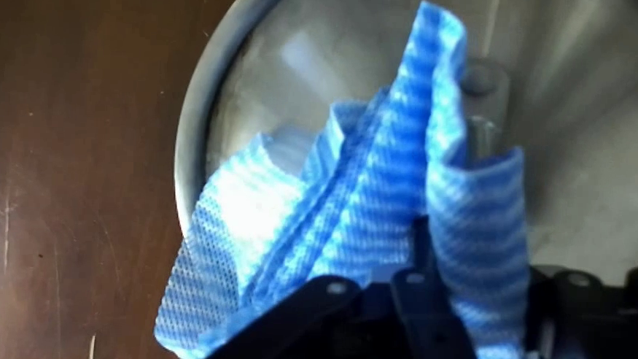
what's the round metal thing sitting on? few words A dark brown wooden surface
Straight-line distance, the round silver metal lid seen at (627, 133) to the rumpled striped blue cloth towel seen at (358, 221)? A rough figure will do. Around 10 cm
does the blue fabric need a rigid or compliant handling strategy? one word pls Compliant
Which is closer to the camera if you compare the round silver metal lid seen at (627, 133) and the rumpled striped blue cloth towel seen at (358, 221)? The rumpled striped blue cloth towel
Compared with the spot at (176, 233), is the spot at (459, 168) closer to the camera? Yes
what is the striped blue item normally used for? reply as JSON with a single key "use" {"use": "wiping and cleaning surfaces"}
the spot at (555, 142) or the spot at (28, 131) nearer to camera The spot at (555, 142)
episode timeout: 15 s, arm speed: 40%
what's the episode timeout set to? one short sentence The episode timeout is 15 s.
